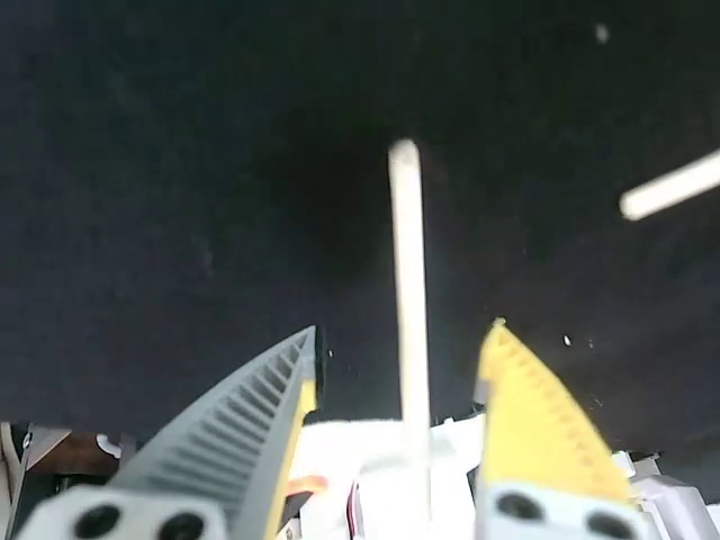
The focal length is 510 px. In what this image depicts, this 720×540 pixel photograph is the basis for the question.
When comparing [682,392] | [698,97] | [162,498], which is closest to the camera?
[162,498]

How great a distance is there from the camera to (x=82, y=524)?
2.72 inches

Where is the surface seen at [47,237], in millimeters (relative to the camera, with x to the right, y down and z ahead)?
(-64, -6, 109)

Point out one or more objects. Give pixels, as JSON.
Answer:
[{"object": "round pale stick", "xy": [406, 248]}]

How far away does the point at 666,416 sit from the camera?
29.6 centimetres

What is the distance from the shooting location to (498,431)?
9.2 centimetres

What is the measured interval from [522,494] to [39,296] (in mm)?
117

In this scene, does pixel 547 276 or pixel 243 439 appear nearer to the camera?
pixel 243 439

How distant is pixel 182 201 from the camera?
0.337ft

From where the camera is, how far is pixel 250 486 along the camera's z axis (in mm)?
82

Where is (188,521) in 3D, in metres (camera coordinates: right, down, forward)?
(-0.022, 0.036, 0.071)

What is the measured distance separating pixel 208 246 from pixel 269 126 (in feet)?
0.121

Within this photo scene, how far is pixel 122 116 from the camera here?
0.277 feet

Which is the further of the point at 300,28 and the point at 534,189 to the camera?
the point at 534,189

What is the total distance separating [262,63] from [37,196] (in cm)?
5.3

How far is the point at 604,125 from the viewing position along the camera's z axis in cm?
10.2

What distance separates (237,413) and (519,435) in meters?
0.052

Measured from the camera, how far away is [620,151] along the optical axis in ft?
0.357
